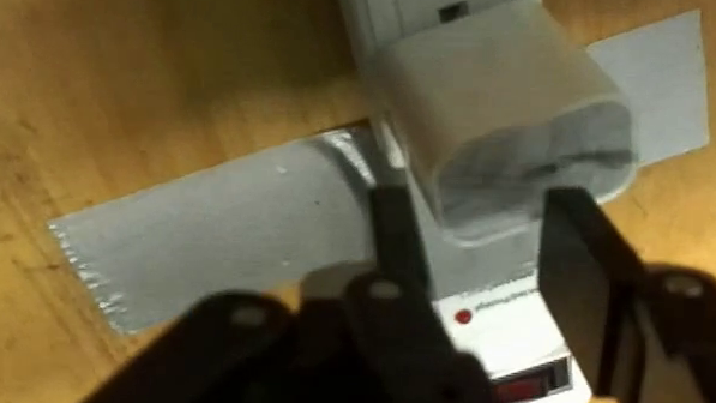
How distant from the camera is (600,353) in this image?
13.6 cm

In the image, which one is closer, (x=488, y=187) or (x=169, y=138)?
(x=488, y=187)

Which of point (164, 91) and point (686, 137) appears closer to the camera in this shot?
point (164, 91)

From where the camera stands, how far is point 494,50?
0.607 feet

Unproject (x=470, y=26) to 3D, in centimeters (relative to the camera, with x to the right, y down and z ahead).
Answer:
(2.5, -3.8, 19.4)

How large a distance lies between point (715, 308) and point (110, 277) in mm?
181

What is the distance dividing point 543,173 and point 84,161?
0.407 ft

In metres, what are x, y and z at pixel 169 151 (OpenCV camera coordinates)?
(-0.051, -0.013, 0.236)

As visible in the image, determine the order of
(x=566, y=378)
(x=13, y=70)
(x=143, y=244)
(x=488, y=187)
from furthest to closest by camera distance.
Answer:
1. (x=566, y=378)
2. (x=143, y=244)
3. (x=13, y=70)
4. (x=488, y=187)

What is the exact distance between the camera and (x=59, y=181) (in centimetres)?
23.4

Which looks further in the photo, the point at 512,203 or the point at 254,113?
the point at 254,113

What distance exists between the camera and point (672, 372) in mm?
105

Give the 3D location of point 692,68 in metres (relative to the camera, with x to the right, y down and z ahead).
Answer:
(0.097, -0.039, 0.259)

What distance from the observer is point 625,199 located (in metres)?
0.282

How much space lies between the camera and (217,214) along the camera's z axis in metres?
0.250

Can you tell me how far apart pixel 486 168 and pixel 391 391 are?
80 mm

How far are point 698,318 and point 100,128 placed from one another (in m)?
0.161

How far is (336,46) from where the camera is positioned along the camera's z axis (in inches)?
9.01

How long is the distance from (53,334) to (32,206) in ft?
0.151

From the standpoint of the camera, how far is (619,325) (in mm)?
133

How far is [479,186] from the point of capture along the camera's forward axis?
0.171 meters

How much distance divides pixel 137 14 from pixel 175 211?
0.192 feet

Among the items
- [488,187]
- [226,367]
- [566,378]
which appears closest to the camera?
[226,367]
